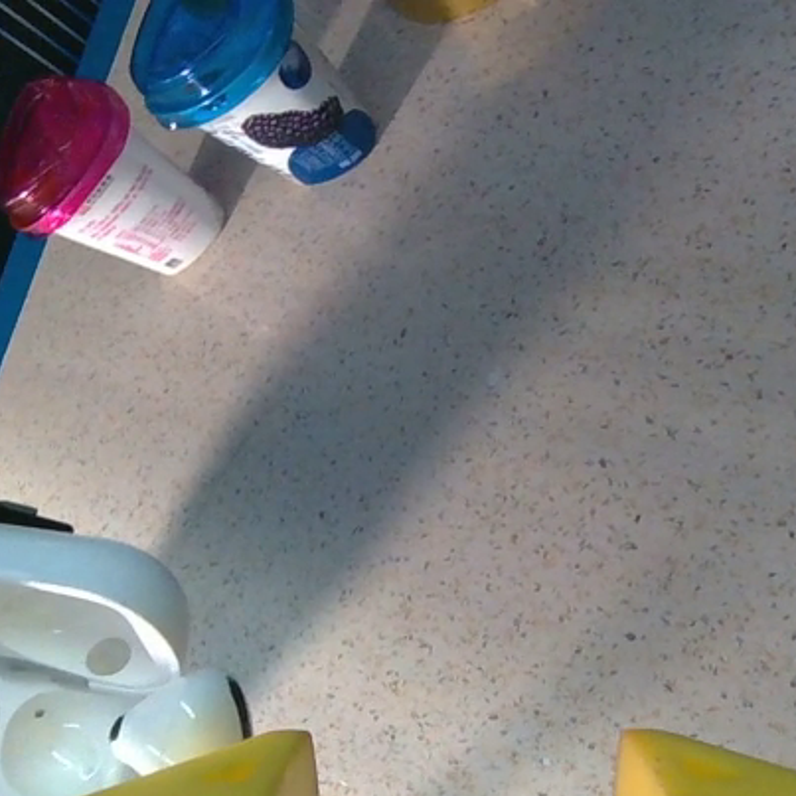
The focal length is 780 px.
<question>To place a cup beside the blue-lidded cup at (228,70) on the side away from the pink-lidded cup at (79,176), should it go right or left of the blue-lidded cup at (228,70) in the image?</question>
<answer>right</answer>
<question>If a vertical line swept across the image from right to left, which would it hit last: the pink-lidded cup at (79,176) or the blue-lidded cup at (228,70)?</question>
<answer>the pink-lidded cup</answer>
